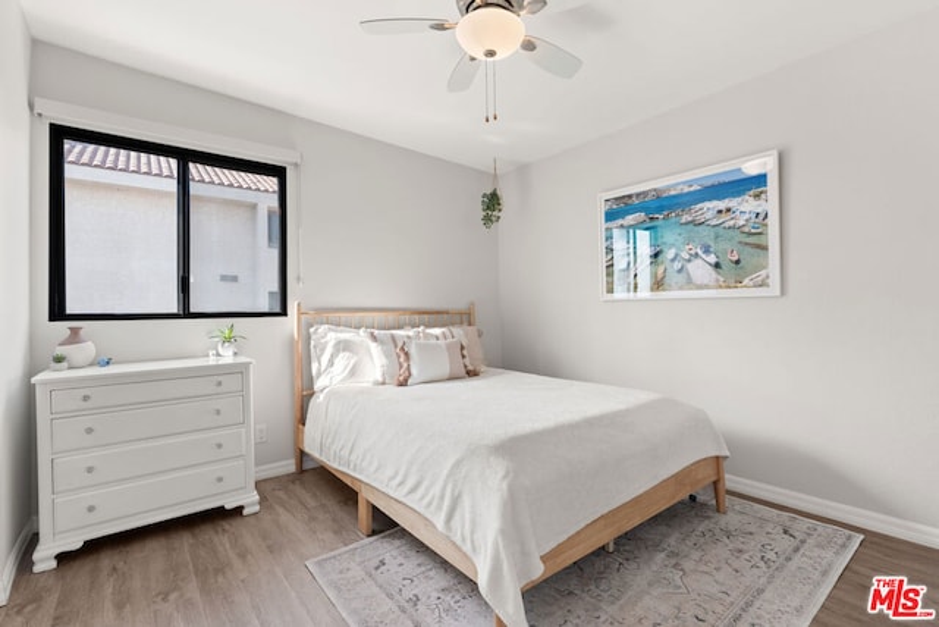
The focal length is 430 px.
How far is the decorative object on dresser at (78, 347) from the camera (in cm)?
224.8
